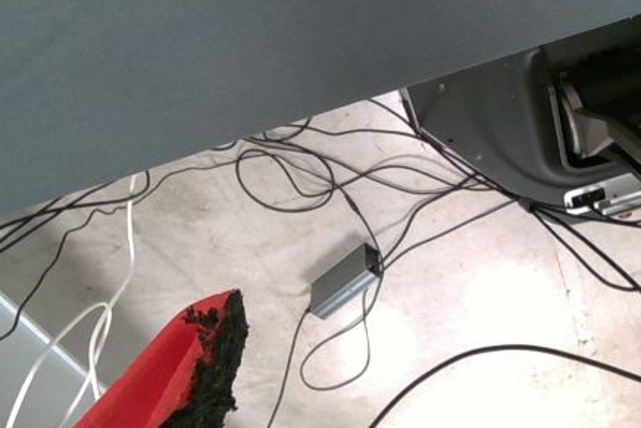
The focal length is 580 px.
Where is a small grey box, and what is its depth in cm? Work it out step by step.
Location: (356, 272)
Endpoints: (311, 306), (378, 256)
Span in pixels = √((378 - 311)² + (306 - 256)²) = 84 px
Physical span ≈ 23.5 cm
Distance from the camera = focal length · physical span / span in pixels = 580 · 23.5 / 84 = 162.3 cm
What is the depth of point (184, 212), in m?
1.447
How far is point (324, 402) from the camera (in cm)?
202.3
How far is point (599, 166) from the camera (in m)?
1.013
